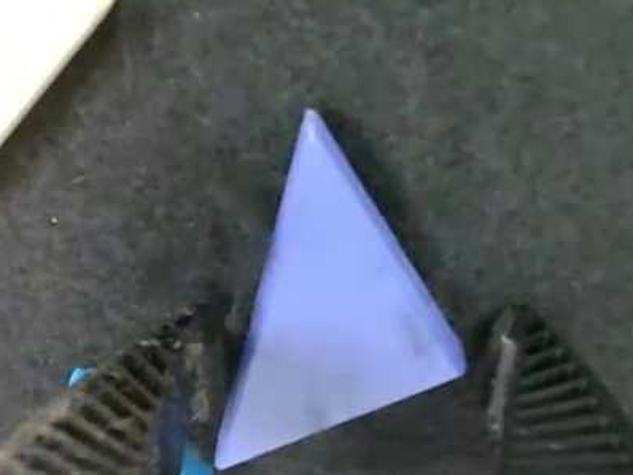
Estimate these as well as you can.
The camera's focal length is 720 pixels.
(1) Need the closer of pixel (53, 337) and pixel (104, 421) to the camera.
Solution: Pixel (104, 421), it seems.
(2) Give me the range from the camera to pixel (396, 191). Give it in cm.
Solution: 11.1 cm, roughly.
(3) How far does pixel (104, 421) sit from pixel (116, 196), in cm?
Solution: Best guess: 3.5 cm.
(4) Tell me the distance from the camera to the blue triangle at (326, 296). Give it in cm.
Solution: Roughly 11.5 cm from the viewpoint.
